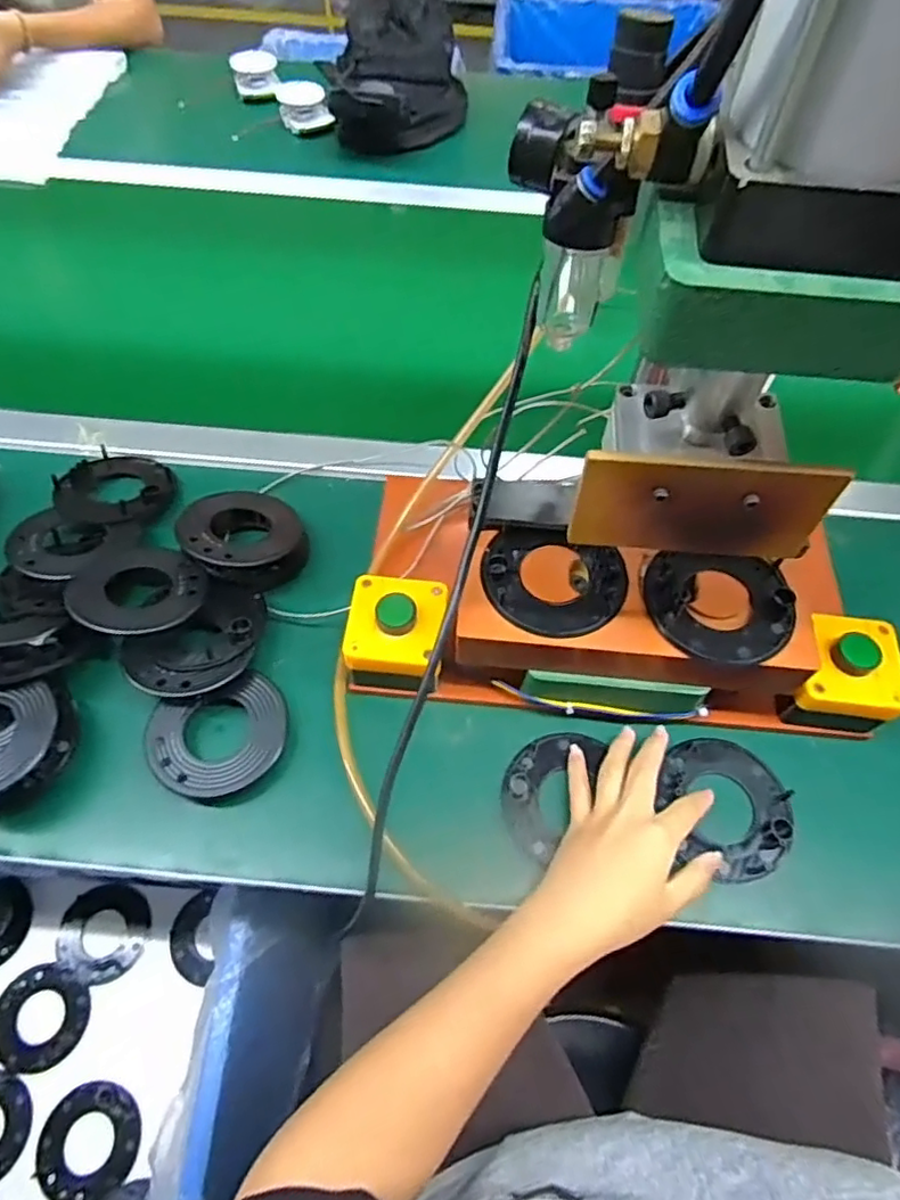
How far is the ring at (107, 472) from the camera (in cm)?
58.1
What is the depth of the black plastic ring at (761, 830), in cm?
46.4
